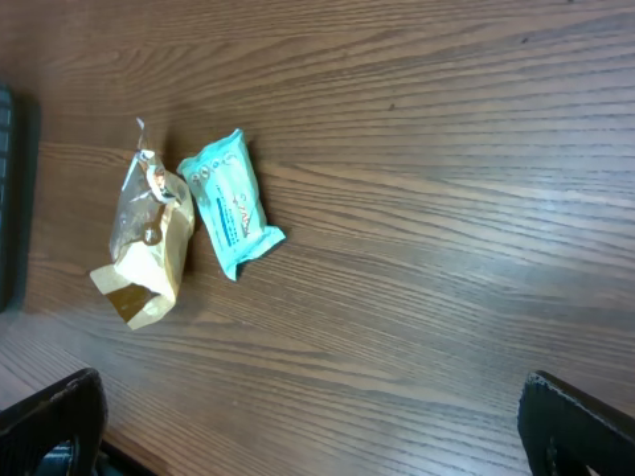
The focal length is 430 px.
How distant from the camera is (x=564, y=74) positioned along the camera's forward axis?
0.978ft

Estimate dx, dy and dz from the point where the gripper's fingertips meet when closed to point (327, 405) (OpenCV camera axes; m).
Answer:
(0.011, 0.115, 0.289)

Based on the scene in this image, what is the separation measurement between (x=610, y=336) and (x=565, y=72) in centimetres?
18.2

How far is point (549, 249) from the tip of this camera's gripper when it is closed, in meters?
0.264

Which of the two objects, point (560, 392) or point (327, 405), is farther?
point (327, 405)

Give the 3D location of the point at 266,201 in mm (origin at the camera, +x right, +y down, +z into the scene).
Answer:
(-50, -36, 420)

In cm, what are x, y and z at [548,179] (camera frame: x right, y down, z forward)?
(16.2, -4.1, 30.2)

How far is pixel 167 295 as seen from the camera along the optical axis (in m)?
0.406

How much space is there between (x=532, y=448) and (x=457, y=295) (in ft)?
0.812

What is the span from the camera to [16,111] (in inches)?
23.55

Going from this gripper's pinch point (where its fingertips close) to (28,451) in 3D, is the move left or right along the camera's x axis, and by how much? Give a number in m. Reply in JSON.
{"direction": "left", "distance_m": 0.046}

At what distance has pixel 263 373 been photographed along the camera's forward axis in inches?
16.46

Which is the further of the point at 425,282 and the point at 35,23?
the point at 35,23

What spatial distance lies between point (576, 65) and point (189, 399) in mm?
468

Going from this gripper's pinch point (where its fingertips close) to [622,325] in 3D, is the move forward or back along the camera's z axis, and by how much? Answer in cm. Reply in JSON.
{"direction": "forward", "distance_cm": 18.5}

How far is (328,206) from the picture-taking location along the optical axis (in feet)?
1.267

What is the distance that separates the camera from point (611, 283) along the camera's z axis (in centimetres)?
28.3

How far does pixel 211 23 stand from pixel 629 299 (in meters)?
0.457

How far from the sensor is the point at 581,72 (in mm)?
293

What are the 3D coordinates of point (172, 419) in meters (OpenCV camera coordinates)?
(-0.164, 0.205, 0.480)

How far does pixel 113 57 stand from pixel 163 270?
32.5 centimetres

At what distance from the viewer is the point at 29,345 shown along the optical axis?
0.631 metres

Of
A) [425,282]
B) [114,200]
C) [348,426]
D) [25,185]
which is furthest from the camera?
[25,185]

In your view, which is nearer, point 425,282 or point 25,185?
point 425,282

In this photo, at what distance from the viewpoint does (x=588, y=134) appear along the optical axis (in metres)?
0.291

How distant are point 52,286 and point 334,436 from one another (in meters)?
0.464

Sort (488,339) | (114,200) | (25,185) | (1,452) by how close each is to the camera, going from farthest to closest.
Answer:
(25,185)
(114,200)
(488,339)
(1,452)
